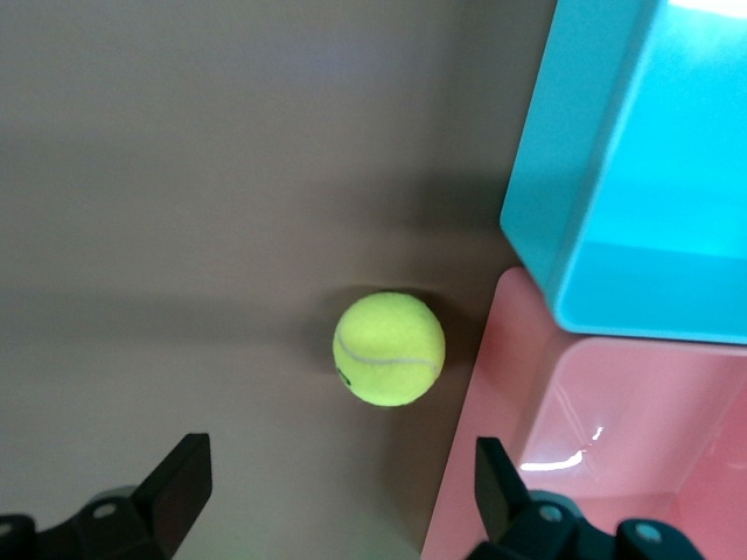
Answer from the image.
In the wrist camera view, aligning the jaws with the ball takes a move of 1.8cm to the right and 1.3cm up.
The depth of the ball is 24.6cm.
